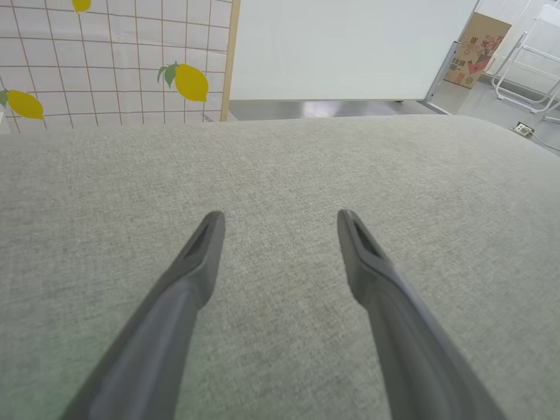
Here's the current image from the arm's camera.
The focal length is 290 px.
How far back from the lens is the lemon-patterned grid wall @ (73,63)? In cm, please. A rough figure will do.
50
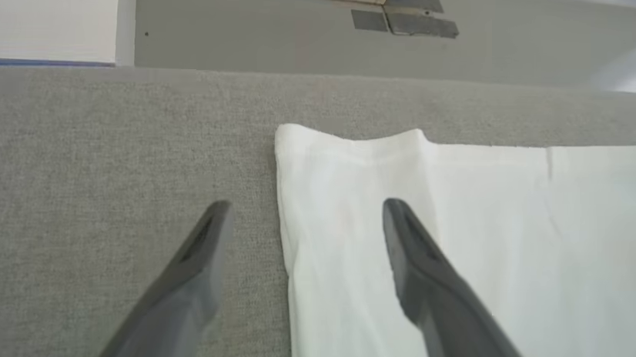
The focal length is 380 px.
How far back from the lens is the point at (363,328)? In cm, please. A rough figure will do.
16
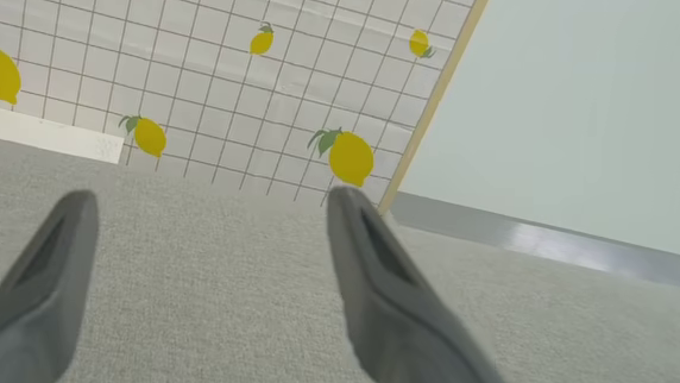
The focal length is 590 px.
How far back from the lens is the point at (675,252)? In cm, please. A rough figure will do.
146
